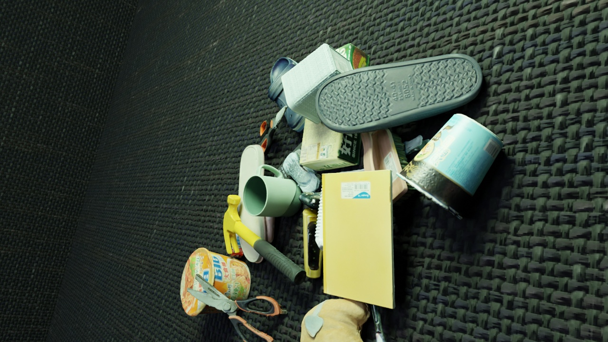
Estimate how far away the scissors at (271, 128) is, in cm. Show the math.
Edge pixels: (286, 105), (265, 153)
Physical size across the view ~ 12.1 cm
Apparent size = sqrt((286 - 265)**2 + (153 - 105)**2) = 52 px
Focal length ~ 440 px
Distance from the camera = focal length * physical size / apparent size = 440 * 12.1 / 52 = 102.4 cm
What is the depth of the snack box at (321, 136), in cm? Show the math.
Edge pixels: (341, 46), (330, 170)
Physical size across the view ~ 25.0 cm
Apparent size = sqrt((341 - 330)**2 + (170 - 46)**2) = 124 px
Distance from the camera = focal length * physical size / apparent size = 440 * 25.0 / 124 = 88.7 cm
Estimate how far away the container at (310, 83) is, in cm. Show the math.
Edge pixels: (332, 48), (293, 111)
Physical size across the view ~ 13.8 cm
Apparent size = sqrt((332 - 293)**2 + (111 - 48)**2) = 74 px
Distance from the camera = focal length * physical size / apparent size = 440 * 13.8 / 74 = 82.1 cm
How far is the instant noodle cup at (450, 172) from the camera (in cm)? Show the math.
Edge pixels: (477, 122), (428, 198)
Physical size across the view ~ 12.9 cm
Apparent size = sqrt((477 - 428)**2 + (198 - 122)**2) = 90 px
Distance from the camera = focal length * physical size / apparent size = 440 * 12.9 / 90 = 63.1 cm
